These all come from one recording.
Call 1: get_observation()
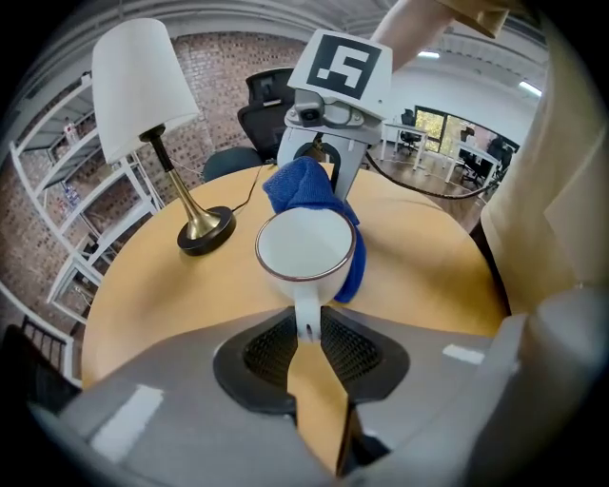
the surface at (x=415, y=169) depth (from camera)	2.41 metres.
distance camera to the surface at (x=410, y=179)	2.13 metres.
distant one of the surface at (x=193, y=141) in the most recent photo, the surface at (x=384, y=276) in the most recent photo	The surface at (x=193, y=141) in the most recent photo.
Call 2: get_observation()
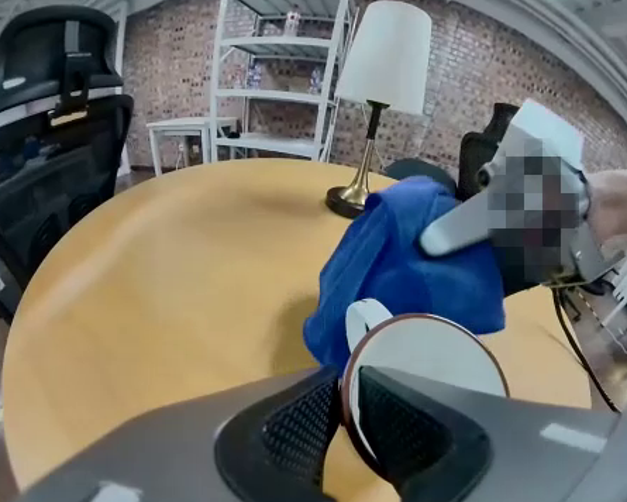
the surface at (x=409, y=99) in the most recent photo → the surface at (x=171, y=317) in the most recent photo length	0.42 metres.
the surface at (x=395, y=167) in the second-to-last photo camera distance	2.46 metres.
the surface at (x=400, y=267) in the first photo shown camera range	0.18 metres.
